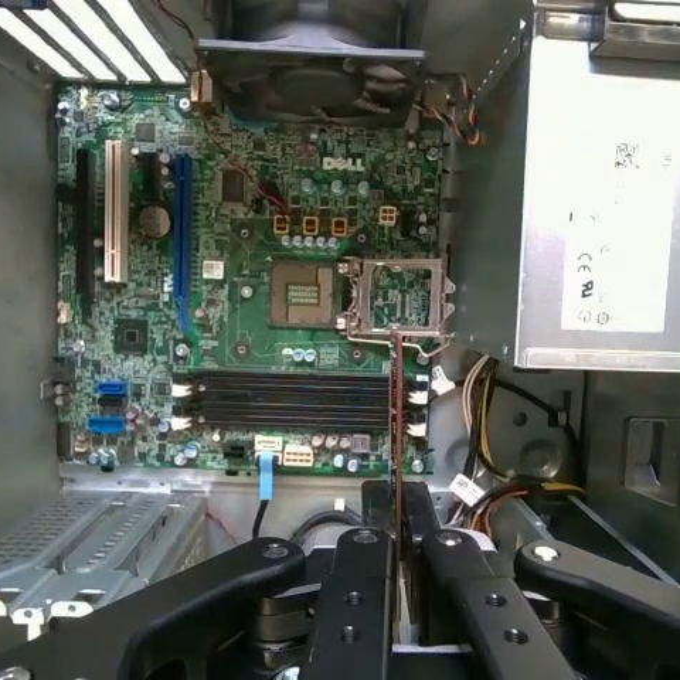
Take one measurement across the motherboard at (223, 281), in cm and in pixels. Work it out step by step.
Real size ≈ 24.7 cm
Endpoints: (58, 278), (444, 286)
Size in pixels = √((444 - 58)² + (286 - 278)²) = 386 px
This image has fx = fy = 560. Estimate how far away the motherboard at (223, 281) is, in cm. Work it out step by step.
Distance from the camera = focal length × real size / size in pixels = 560 × 24.7 / 386 = 35.8 cm
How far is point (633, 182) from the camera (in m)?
0.222
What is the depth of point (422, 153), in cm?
35.9
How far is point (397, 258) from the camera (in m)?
0.355
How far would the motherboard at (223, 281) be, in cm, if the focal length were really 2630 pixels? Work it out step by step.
Distance from the camera = focal length × real size / size in pixels = 2630 × 24.7 / 386 = 168.3 cm
